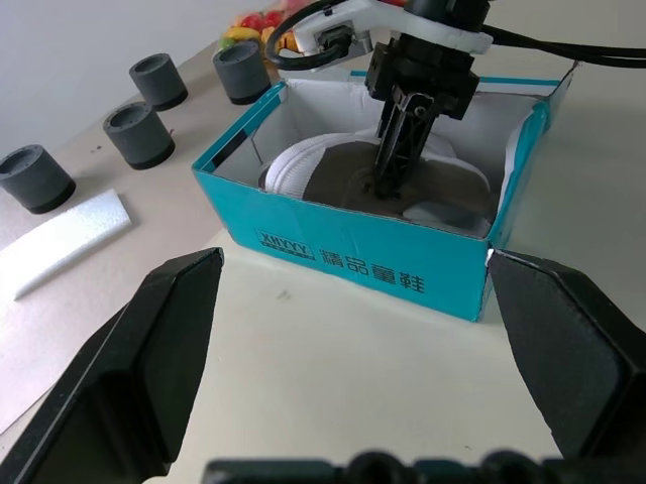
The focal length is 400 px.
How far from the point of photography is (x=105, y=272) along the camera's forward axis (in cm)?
39.9

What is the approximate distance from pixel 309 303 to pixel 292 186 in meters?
0.092

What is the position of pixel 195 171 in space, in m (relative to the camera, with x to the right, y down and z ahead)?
(-0.097, -0.054, 0.302)

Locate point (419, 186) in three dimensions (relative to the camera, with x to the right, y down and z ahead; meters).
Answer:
(0.069, -0.041, 0.282)

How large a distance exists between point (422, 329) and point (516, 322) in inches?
7.56

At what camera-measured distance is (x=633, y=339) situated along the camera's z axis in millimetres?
62

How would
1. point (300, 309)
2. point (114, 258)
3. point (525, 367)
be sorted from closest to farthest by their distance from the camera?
point (525, 367)
point (300, 309)
point (114, 258)

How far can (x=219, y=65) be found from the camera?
520 mm

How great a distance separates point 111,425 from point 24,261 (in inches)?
18.56

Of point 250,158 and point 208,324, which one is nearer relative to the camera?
point 208,324

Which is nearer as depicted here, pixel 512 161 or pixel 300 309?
pixel 512 161

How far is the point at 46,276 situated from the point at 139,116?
0.216 metres

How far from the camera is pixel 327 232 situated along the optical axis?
0.276 meters

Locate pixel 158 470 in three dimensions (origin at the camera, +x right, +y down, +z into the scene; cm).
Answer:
(-2.9, 4.1, 7.0)

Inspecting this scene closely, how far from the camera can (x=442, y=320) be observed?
27.7cm

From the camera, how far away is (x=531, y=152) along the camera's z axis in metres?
0.250

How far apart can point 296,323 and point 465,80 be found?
0.666ft

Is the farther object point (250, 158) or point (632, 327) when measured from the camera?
point (250, 158)

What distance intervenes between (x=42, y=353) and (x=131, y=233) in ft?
0.466

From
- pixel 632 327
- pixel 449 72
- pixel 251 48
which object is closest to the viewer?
pixel 632 327

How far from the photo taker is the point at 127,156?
1.625 ft

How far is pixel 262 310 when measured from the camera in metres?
0.319

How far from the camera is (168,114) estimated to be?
59.5 centimetres
